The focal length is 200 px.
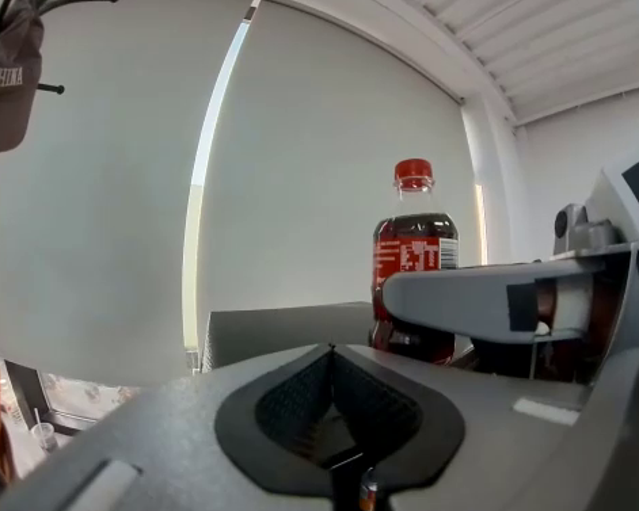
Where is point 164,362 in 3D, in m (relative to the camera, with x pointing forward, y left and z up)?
(0.510, 0.472, -0.329)

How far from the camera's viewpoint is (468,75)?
107.2cm

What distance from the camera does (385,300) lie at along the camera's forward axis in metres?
0.103

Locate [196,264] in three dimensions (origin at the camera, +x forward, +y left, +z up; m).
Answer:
(0.564, 0.367, -0.031)

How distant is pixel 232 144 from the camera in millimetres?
607

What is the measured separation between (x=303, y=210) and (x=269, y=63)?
2.201ft

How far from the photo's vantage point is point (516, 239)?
45.90 inches

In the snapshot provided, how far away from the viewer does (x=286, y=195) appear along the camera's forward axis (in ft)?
2.243

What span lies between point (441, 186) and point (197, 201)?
4.058 ft

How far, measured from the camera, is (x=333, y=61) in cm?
77.7

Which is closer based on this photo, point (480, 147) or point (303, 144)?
point (303, 144)

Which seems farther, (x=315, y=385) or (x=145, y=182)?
(x=145, y=182)

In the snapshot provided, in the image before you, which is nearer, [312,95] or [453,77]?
[312,95]

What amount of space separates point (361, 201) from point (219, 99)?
2.193 ft

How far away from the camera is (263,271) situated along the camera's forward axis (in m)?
0.648

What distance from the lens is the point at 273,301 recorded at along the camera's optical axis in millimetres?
658

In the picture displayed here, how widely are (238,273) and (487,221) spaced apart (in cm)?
167.8

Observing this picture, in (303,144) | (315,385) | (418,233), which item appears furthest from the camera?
(303,144)

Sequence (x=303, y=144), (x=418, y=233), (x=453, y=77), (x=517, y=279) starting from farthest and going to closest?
(x=453, y=77) > (x=303, y=144) > (x=418, y=233) > (x=517, y=279)

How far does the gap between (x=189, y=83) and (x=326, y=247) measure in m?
0.797

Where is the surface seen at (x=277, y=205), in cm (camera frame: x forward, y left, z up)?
(66.9, 14.2, 16.8)

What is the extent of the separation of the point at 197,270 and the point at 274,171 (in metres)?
0.406

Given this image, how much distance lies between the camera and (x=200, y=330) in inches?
22.14
